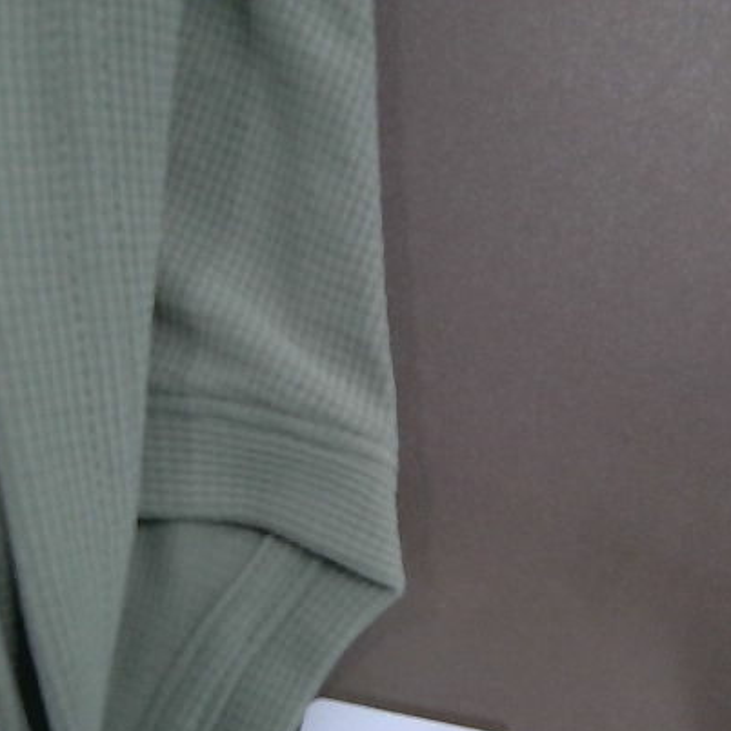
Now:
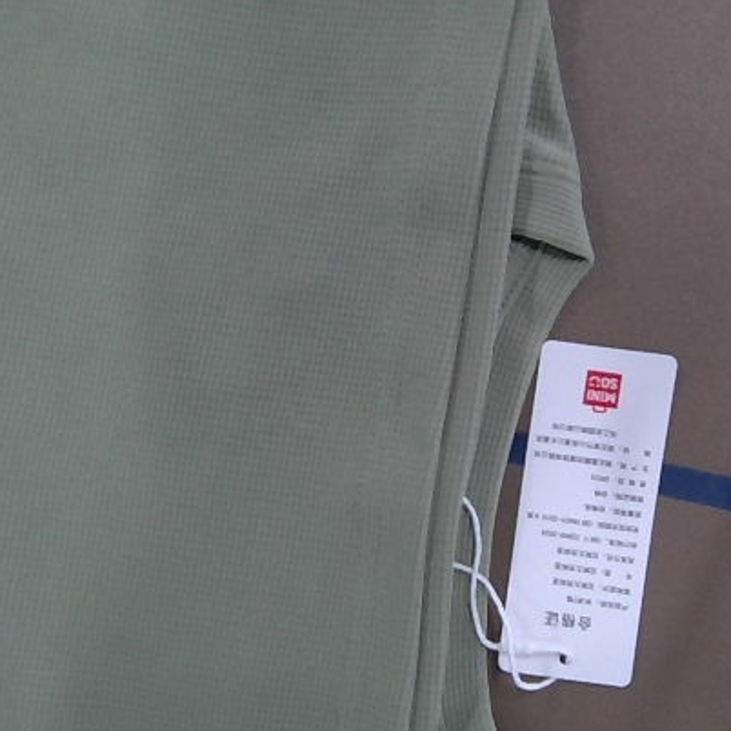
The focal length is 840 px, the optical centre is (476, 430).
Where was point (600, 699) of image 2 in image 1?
out of view
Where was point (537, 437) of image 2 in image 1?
out of view
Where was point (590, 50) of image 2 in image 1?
[437, 250]
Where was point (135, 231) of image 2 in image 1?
out of view
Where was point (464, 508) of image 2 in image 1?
out of view
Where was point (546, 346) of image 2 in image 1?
[317, 706]
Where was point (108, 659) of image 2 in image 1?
out of view
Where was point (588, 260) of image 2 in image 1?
[394, 590]
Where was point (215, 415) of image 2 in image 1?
out of view
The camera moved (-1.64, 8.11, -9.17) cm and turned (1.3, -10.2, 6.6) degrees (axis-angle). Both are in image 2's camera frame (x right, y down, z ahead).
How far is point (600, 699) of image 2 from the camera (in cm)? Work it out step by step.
In image 1: out of view, so can't triangulate
Estimated depth ≈ 25.2 cm
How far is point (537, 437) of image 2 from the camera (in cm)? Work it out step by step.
In image 1: out of view, so can't triangulate
Estimated depth ≈ 25.0 cm
